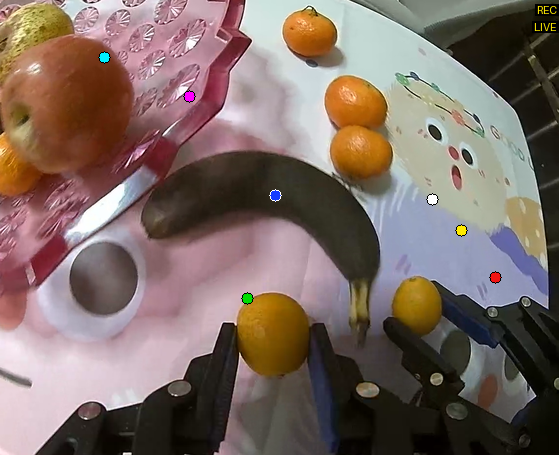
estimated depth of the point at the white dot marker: 21.7 centimeters
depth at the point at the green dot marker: 15.8 centimeters
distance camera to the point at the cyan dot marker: 10.1 centimeters
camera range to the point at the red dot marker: 22.0 centimeters
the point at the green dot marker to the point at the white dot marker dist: 16.4 centimeters
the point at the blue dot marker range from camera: 15.7 centimeters
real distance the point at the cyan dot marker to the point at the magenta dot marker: 4.6 centimeters
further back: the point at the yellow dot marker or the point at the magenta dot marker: the point at the yellow dot marker
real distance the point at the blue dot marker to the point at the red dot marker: 21.6 centimeters
